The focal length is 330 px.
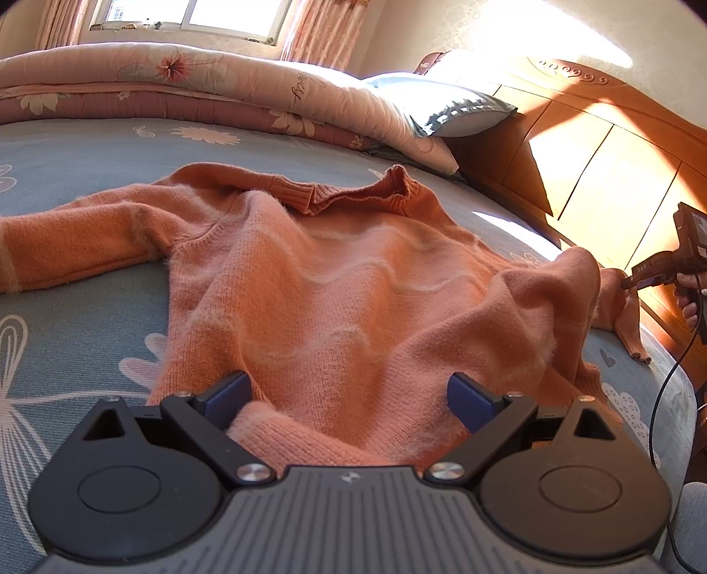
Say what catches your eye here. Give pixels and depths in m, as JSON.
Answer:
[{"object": "blue flowered bedsheet", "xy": [89, 186], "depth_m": 0.264}, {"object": "orange sweater", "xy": [336, 283], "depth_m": 0.243}]

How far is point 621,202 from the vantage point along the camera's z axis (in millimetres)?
640

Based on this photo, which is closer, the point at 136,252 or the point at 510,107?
the point at 136,252

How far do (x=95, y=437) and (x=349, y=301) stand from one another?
0.561 feet

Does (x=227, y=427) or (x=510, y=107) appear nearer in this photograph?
(x=227, y=427)

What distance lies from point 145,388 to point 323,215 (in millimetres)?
274

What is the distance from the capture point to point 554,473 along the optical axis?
53 mm

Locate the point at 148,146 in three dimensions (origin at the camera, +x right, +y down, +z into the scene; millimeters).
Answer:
(-324, -244, 417)

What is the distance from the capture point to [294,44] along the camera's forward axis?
5.561 feet

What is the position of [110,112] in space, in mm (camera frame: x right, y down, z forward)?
(-584, -453, 545)

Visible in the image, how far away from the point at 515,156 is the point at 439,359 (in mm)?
1052

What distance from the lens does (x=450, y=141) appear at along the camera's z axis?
1090mm

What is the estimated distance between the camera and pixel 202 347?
13.8cm

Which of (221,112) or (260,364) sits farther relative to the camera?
(221,112)

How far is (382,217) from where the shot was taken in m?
0.392

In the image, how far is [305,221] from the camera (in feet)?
1.114

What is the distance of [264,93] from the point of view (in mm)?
688

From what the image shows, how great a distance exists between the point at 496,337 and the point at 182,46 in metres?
0.914
